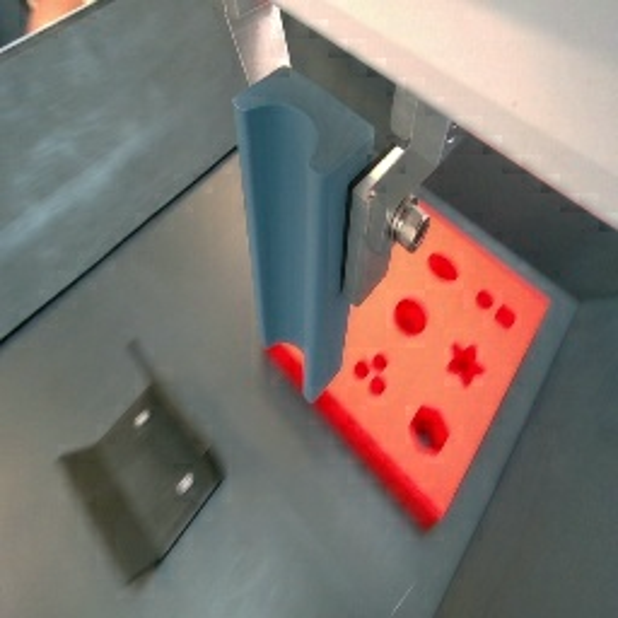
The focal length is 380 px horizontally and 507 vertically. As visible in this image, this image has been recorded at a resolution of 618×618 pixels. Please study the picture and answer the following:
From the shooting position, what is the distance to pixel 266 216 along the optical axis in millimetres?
132

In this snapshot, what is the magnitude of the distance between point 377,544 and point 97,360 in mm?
349

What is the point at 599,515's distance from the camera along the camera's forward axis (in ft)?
0.993

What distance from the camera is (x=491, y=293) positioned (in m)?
0.419

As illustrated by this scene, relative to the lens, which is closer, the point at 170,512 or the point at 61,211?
the point at 170,512

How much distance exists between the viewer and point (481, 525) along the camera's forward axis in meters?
0.358

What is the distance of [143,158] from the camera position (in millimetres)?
526

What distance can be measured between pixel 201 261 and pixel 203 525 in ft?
0.823

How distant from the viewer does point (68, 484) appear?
350 millimetres

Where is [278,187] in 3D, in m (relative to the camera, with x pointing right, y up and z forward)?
(-0.008, 0.031, 0.126)

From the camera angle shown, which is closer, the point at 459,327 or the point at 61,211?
the point at 459,327

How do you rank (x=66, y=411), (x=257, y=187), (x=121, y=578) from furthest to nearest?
(x=66, y=411), (x=121, y=578), (x=257, y=187)

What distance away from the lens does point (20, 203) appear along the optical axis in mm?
458

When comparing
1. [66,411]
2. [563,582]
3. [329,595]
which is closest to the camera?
[563,582]

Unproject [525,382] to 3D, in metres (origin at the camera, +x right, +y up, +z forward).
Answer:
(0.255, -0.063, 0.426)

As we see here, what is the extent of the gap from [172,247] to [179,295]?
0.064 metres

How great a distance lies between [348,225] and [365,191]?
13 millimetres

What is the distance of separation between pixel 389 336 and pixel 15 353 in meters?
0.441

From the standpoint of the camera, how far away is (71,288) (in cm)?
48.8

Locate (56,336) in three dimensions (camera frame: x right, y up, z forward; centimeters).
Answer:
(-30.1, -2.5, 45.8)

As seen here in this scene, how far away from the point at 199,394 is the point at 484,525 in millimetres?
309

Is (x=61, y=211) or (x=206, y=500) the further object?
(x=61, y=211)

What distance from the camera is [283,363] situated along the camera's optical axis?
1.383ft
